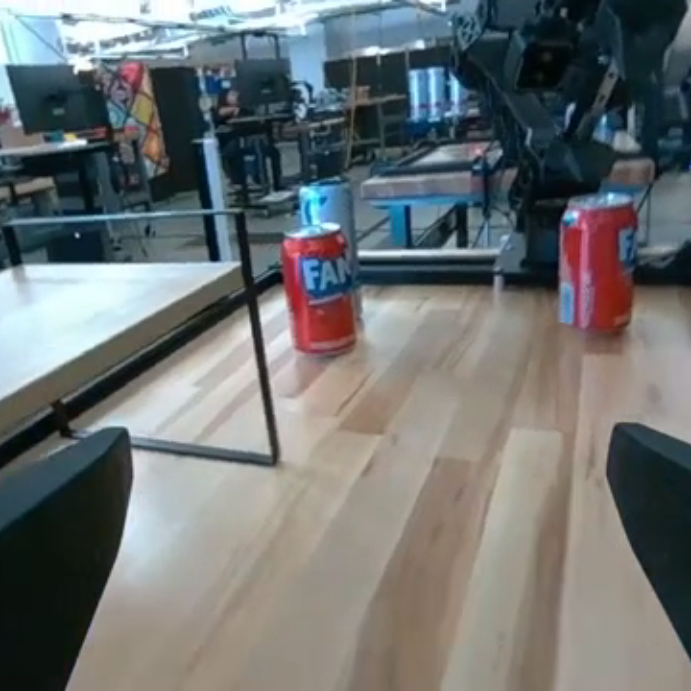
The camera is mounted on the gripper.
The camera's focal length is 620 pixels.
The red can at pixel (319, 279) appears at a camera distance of 58.3 centimetres.
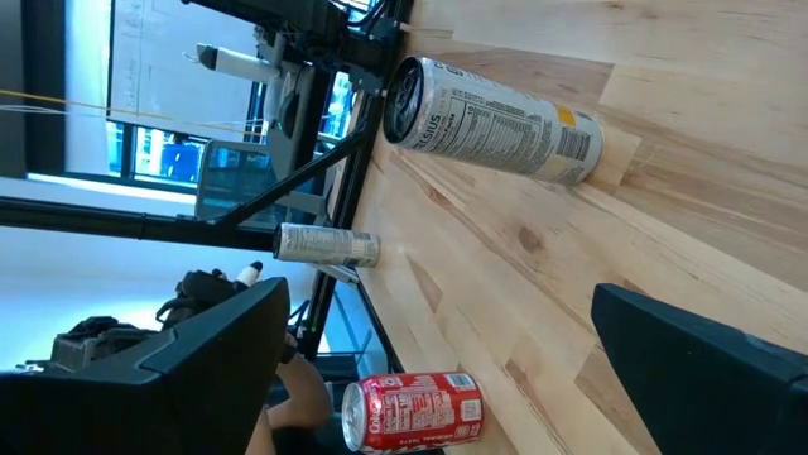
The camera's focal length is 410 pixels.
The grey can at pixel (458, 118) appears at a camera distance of 24.9 centimetres.
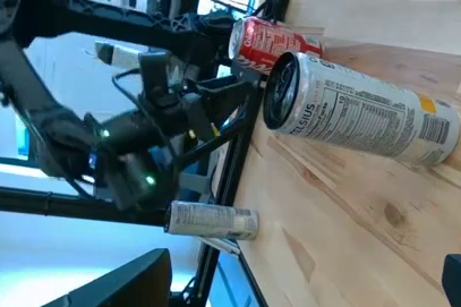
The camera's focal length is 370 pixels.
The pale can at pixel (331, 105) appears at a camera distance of 24.9 centimetres.
